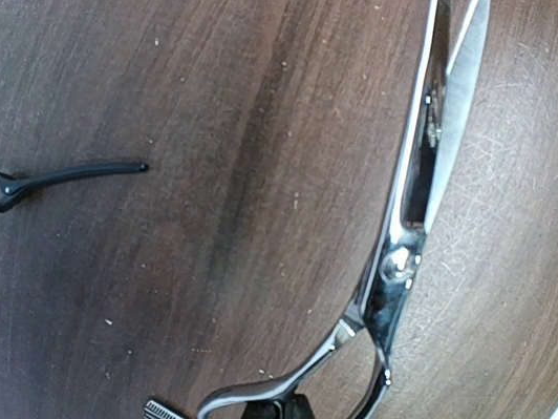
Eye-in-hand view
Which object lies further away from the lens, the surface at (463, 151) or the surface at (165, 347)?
the surface at (165, 347)
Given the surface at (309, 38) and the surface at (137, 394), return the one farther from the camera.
the surface at (137, 394)
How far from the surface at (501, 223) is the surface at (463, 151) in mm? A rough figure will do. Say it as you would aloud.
forty-two millimetres
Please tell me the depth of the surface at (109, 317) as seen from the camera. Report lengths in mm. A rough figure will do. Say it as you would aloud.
one hundred eighty-five millimetres
